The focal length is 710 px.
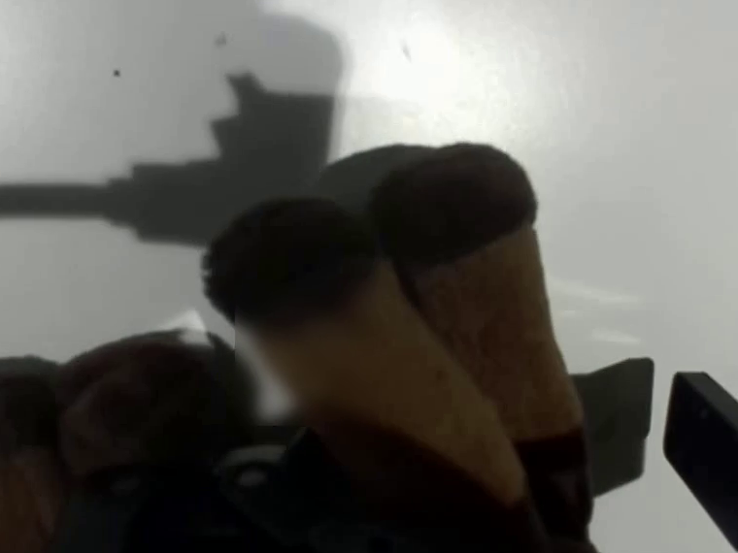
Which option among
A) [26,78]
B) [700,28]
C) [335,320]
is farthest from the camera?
[700,28]

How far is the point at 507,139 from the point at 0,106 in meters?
0.100

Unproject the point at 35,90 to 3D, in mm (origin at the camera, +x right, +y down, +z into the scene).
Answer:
(-61, -34, 133)

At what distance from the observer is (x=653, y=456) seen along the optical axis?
0.606 feet

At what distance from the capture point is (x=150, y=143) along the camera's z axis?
5.50 inches

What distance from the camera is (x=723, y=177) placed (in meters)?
0.170

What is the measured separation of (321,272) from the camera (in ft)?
0.361

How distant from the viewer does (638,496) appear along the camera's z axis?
18.6cm

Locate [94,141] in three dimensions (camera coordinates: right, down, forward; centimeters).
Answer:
(-5.2, -2.6, 13.7)

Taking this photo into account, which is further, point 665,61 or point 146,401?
point 665,61

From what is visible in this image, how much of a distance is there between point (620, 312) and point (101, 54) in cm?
12.7

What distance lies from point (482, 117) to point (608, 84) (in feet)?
0.099

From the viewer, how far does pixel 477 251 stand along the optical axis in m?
0.123

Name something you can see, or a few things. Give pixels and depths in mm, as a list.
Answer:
- toy (390, 380): 111 mm

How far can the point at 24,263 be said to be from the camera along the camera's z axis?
0.456ft

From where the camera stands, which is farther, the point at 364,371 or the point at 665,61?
the point at 665,61

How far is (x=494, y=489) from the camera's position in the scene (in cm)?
11.6

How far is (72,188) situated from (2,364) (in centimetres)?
3.8
